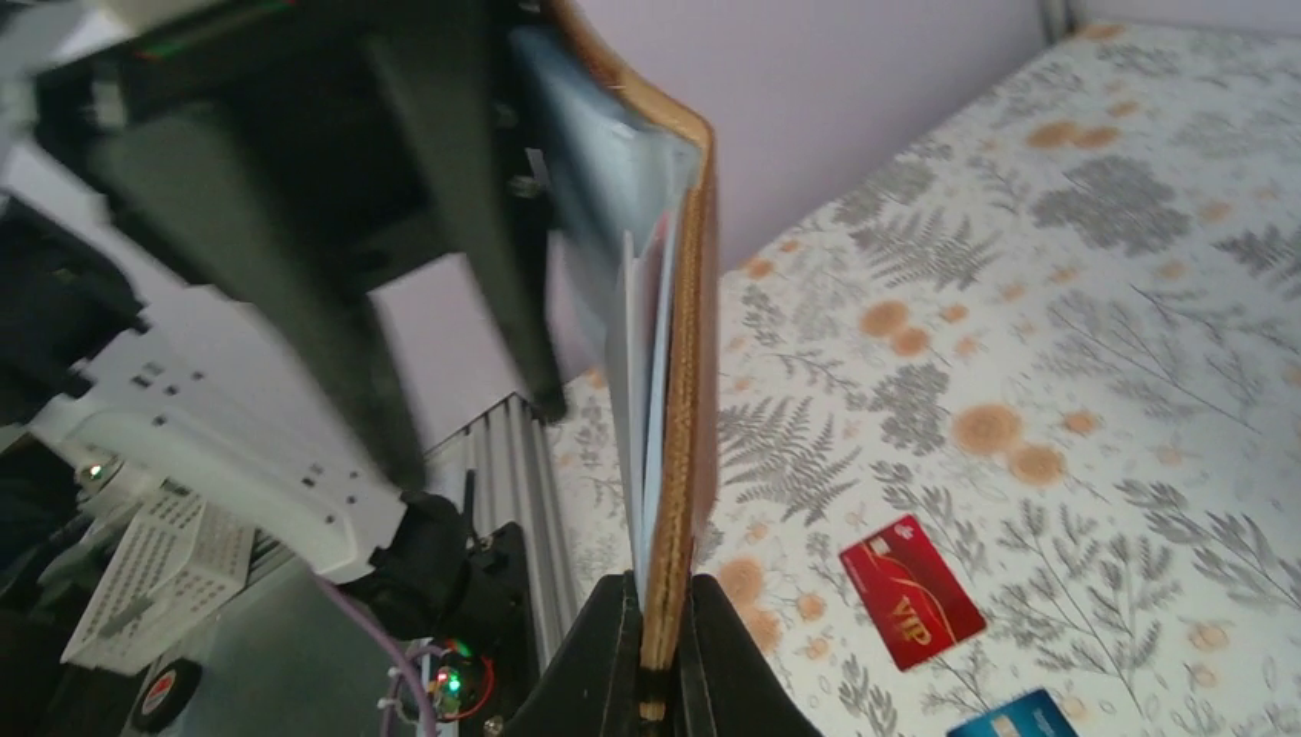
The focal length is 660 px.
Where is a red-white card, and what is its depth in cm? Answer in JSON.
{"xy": [924, 613], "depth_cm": 37.4}
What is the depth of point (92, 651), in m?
0.82
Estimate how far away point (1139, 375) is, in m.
0.40
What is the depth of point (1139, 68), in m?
0.58
